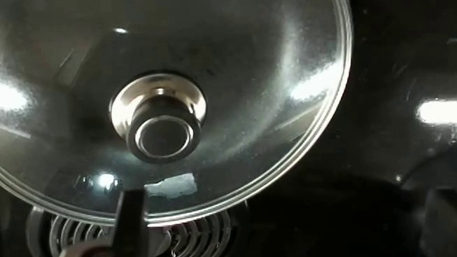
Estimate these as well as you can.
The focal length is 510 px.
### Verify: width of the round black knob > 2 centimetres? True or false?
True

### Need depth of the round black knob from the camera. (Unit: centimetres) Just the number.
30.4

